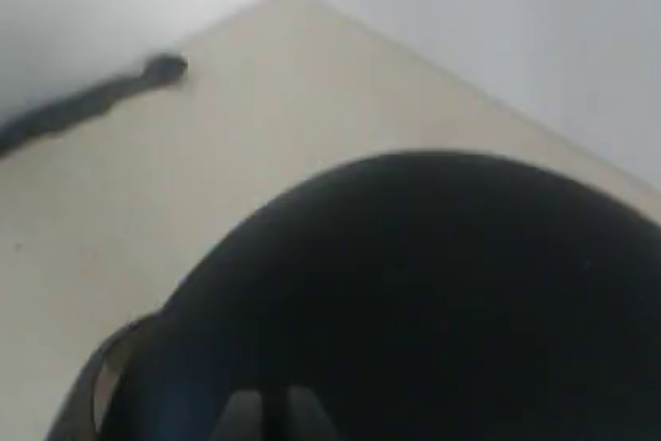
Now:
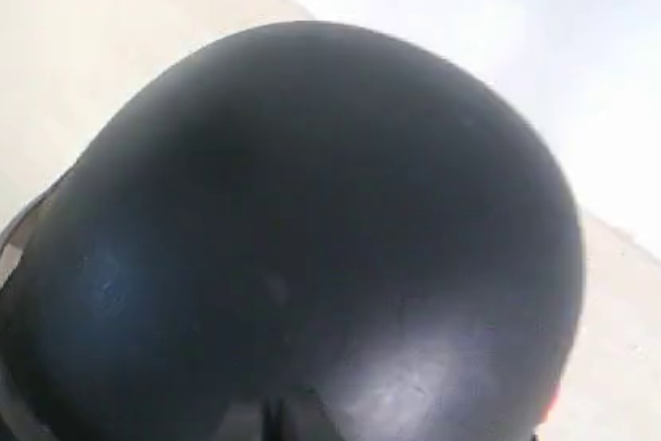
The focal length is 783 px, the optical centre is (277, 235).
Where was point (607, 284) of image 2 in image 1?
out of view
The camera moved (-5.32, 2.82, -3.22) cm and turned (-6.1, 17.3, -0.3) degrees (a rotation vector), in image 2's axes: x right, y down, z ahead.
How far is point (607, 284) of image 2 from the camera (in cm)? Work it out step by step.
In image 1: out of view, so can't triangulate
Estimated depth ~ 71.4 cm
